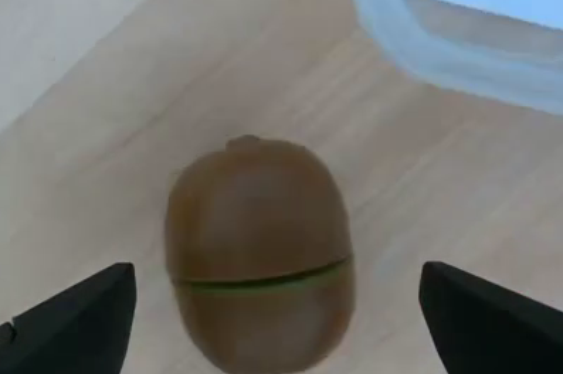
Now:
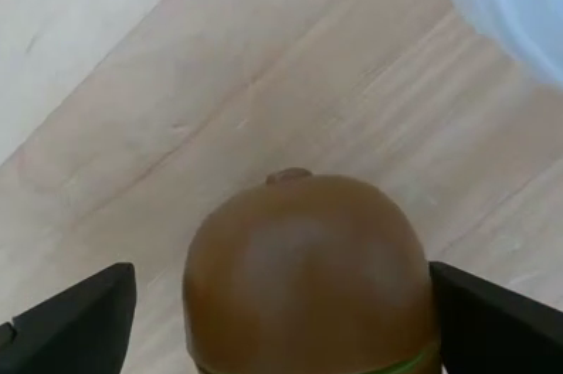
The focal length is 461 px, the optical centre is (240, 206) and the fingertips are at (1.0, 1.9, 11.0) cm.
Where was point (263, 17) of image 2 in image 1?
[220, 24]
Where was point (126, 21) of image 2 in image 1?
[112, 20]
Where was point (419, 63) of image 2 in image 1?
[337, 65]
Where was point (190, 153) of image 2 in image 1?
[161, 127]
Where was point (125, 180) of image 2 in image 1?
[108, 147]
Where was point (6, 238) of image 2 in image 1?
[4, 196]
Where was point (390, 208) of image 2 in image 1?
[320, 165]
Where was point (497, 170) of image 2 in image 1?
[396, 147]
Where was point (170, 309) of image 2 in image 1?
[152, 247]
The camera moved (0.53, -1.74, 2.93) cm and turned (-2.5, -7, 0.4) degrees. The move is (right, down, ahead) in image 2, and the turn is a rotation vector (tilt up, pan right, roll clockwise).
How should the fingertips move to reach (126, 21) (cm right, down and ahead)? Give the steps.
Match in image 1: (112, 20)
Lens distortion: small
Corrected for the turn = (112, 20) rotated by (2.5, 7, -0.4) degrees = (168, 2)
Disparity in x = 168 − 126 = 42 px
Pixels from centre = 168 − 240 = -72 px
Depth = (focal length × move right − pixels from centre × move ahead) ÷ disparity = (461 × 0.53 − (-72) × 2.93) ÷ 42 = (244.33 − (-210.96)) ÷ 42 = 455.29 ÷ 42 = 10.8 cm
Right of the camera = (x − centre x) × depth ÷ focal length = (126 − 240) × 10.8 ÷ 461 = -2.7 cm
Down from the camera = (y − centre y) × depth ÷ focal length = (21 − 206) × 10.8 ÷ 461 = -4.3 cm
From the fingertips = (right, down, depth) − fingertips = (-2.7, -4.3, 10.8) − (1.0, 1.9, 11.0) = (-3.7, -6.2, -0.2) cm
Would the fingertips close on that exact spot? no
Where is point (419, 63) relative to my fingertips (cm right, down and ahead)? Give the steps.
Match in image 1: (337, 65)
Lens distortion: small
Corrected for the turn = (337, 65) rotated by (2.5, 7, -0.4) degrees = (398, 36)
Disparity in y = 36 − 63 = -27 px
Pixels from centre = 36 − 206 = -170 px
Depth = (focal length × move down − pixels from centre × move ahead) ÷ disparity = (461 × (-1.74) − (-170) × 2.93) ÷ (-27) = (-802.14 − (-498.1)) ÷ (-27) = -304.04 ÷ (-27) = 11.3 cm
Right of the camera = (x − centre x) × depth ÷ focal length = (419 − 240) × 11.3 ÷ 461 = 4.4 cm
Down from the camera = (y − centre y) × depth ÷ focal length = (63 − 206) × 11.3 ÷ 461 = -3.5 cm
From the fingertips = (right, down, depth) − fingertips = (4.4, -3.5, 11.3) − (1.0, 1.9, 11.0) = (3.4, -5.4, 0.3) cm
Would the fingertips close on that exact spot? no
